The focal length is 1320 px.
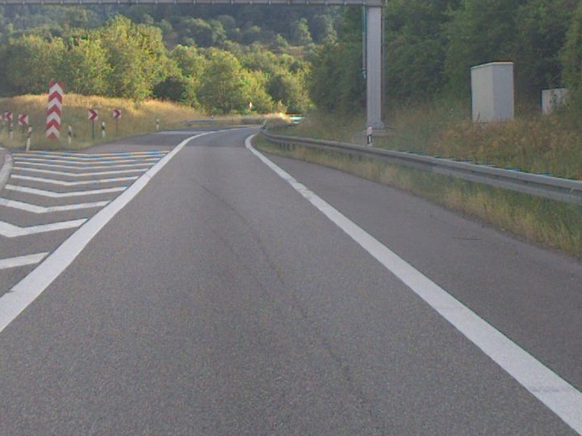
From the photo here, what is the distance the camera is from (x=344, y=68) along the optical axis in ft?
260

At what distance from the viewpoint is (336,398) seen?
752cm

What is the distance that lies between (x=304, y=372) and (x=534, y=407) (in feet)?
4.98

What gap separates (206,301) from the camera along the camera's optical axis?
37.5 feet

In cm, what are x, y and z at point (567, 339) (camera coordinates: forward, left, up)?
(968, -200, -83)

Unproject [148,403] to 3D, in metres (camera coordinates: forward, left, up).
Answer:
(7.24, 0.78, -0.96)

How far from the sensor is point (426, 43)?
57.3 m

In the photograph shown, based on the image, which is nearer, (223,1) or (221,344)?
(221,344)

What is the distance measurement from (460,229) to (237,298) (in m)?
8.67

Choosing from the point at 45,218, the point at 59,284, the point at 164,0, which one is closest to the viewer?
the point at 59,284

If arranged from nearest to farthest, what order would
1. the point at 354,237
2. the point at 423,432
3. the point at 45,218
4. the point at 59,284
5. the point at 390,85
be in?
the point at 423,432 < the point at 59,284 < the point at 354,237 < the point at 45,218 < the point at 390,85

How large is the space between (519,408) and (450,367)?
3.80 feet

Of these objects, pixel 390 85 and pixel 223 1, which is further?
pixel 390 85

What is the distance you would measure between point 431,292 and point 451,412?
5.00m

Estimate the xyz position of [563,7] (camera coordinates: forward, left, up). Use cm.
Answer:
(3740, -774, 571)

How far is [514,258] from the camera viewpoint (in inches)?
609

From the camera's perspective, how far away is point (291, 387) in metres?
7.76

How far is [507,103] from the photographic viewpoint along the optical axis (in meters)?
37.9

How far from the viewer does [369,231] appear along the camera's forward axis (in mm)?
18907

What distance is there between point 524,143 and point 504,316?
22.0 m

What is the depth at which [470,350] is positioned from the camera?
920 centimetres

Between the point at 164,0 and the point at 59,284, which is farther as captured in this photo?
the point at 164,0

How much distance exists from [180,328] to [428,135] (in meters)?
34.6
